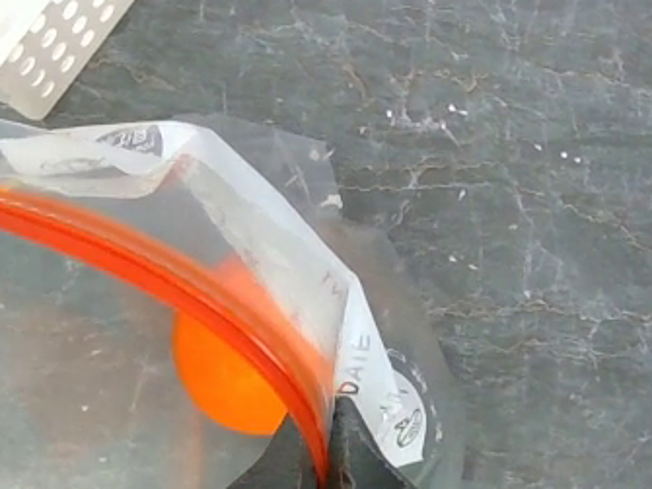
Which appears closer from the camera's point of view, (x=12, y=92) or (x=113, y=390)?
(x=12, y=92)

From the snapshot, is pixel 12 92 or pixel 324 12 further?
pixel 324 12

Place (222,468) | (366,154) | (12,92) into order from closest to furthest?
(12,92) → (222,468) → (366,154)

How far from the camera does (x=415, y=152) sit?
14.98 inches

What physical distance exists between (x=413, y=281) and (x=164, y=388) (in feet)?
0.428

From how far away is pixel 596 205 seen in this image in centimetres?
38.1

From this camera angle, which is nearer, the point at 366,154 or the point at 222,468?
the point at 222,468

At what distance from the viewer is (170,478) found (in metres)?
0.353

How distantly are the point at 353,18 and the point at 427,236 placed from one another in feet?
0.375

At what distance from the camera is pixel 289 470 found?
102mm

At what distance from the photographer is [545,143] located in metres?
0.384

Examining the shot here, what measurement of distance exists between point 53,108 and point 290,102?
11.5 cm

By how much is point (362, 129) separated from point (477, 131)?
0.057 m

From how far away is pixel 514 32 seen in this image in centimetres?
39.2

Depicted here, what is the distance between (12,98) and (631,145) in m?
0.291

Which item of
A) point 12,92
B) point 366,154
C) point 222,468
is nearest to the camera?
point 12,92

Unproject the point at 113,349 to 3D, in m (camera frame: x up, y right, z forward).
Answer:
(-0.050, -0.101, 0.360)

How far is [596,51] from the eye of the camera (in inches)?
15.45

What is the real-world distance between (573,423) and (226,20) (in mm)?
261

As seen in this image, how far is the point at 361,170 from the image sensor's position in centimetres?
37.8

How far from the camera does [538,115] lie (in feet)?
1.267

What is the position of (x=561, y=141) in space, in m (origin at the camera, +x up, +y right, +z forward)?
(0.051, 0.118, 0.385)

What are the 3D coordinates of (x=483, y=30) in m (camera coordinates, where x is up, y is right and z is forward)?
(0.106, 0.079, 0.391)
